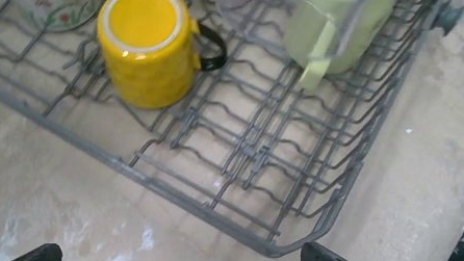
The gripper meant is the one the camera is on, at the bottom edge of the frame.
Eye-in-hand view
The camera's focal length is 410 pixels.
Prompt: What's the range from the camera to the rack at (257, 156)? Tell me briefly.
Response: 41.1 cm or so.

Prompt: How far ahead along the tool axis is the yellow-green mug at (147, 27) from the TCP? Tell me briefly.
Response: 25.7 cm more.

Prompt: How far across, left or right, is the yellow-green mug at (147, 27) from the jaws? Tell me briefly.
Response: Around 3.7 cm left.

